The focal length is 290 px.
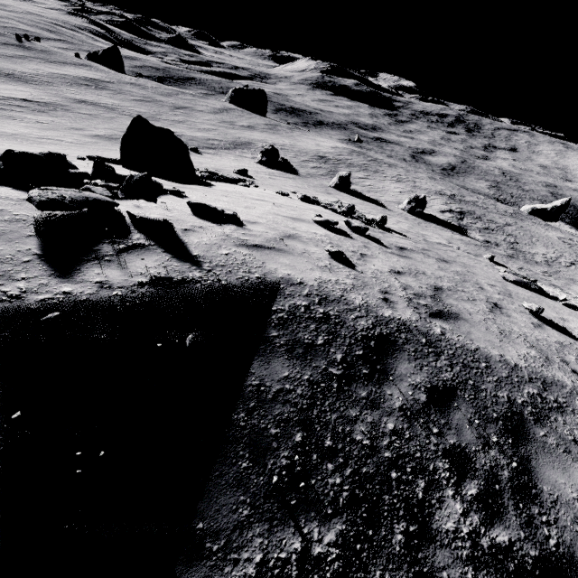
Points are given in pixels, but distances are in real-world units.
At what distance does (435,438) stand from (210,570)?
285cm

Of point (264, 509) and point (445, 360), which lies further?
point (445, 360)

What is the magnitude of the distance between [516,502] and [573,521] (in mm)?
662

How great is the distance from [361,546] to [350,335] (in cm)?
251

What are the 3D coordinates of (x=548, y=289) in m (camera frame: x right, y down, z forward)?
(12.11, 0.02, 13.48)

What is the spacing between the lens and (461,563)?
2.68m

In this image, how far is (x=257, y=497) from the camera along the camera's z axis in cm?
267

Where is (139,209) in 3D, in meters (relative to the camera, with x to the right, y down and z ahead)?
(-3.05, -1.61, 5.90)

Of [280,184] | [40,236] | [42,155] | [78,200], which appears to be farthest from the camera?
[280,184]

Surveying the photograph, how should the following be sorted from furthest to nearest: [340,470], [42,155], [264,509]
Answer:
[42,155] → [340,470] → [264,509]

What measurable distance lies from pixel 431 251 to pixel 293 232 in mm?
8609

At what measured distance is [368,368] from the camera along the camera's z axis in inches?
163

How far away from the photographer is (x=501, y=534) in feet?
9.72

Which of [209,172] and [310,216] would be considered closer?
[310,216]

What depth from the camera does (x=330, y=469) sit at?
9.94 ft

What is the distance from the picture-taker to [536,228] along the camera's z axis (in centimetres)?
4294

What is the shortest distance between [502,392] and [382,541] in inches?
128

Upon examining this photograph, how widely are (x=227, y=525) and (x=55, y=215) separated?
16.4 feet

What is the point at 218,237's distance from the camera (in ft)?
19.0

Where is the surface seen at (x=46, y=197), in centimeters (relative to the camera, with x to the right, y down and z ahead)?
(-347, -131, 414)

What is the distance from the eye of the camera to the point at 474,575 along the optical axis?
103 inches

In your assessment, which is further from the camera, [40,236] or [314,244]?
[314,244]

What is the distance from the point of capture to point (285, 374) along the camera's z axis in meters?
3.68
